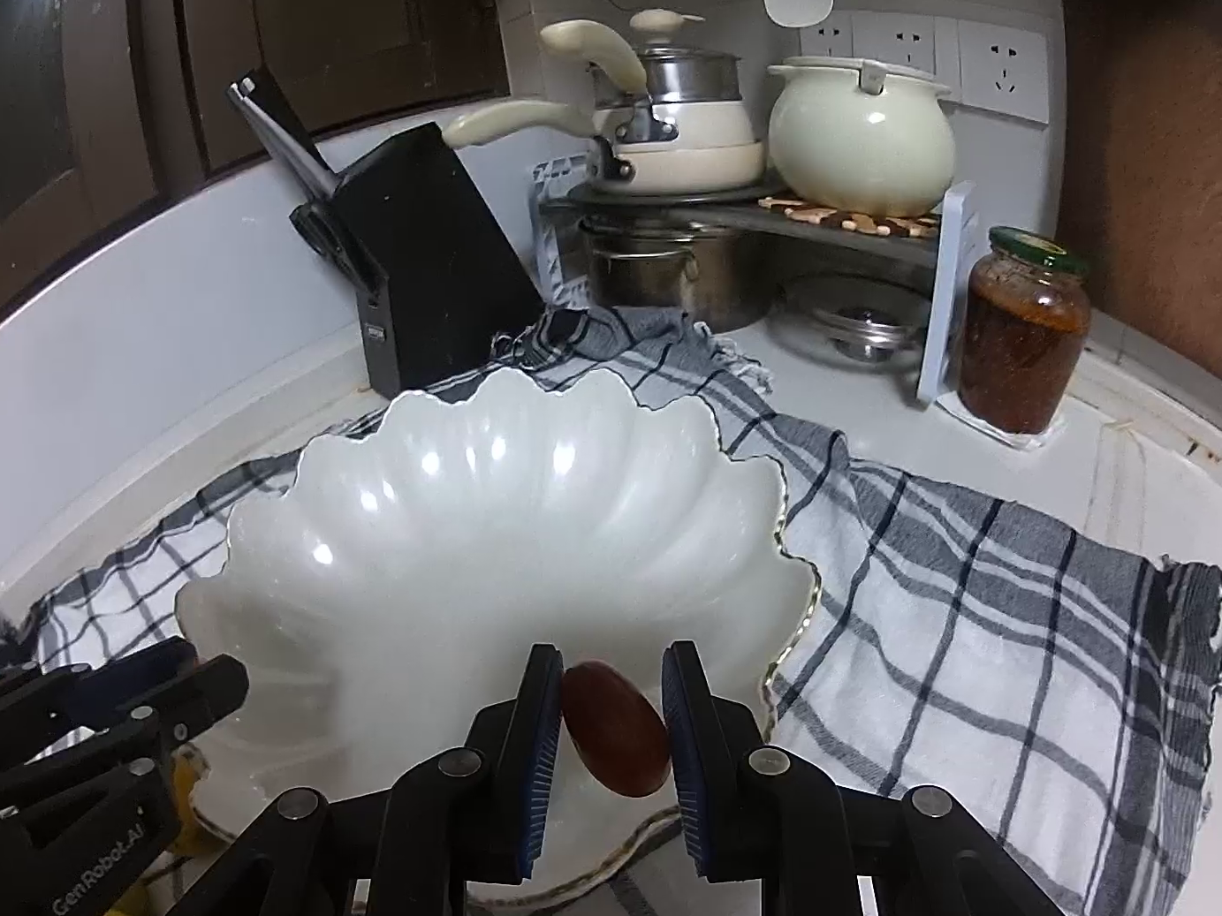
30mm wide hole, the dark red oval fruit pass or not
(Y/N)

Y

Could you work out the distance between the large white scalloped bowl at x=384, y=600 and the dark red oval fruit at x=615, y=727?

211mm

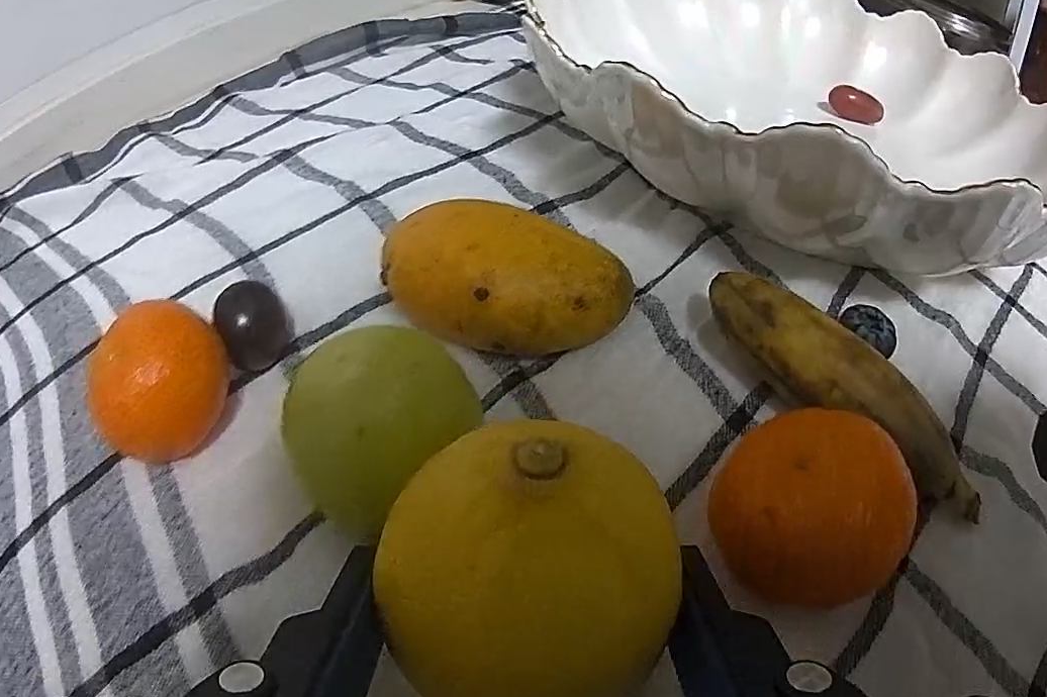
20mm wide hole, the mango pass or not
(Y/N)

N

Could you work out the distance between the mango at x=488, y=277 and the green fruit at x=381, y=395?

54mm

